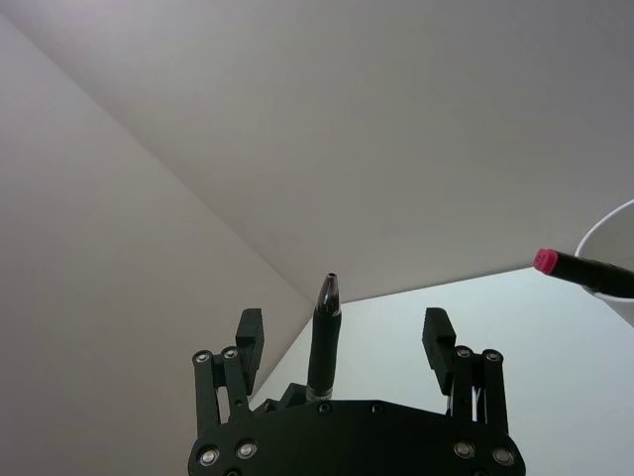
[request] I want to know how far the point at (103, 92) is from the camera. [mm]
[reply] approximately 759 mm
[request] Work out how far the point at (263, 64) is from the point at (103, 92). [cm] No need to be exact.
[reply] approximately 47 cm
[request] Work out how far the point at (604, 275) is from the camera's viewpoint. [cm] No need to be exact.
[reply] approximately 20 cm
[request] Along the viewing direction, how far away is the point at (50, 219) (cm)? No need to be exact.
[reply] approximately 71 cm
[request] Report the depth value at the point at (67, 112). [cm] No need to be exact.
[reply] approximately 79 cm
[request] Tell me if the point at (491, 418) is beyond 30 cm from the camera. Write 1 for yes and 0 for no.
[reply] 0
